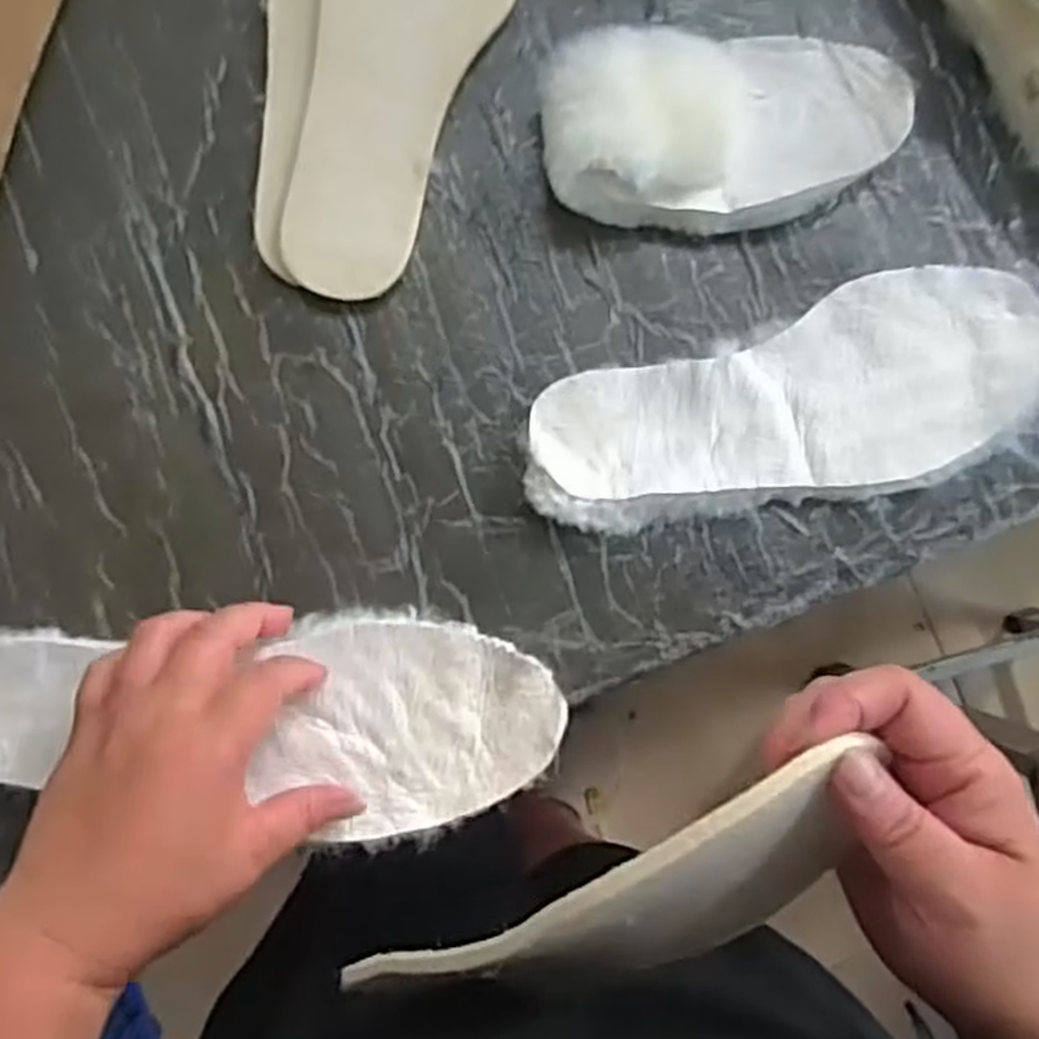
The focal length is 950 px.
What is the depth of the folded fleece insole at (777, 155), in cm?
46.8
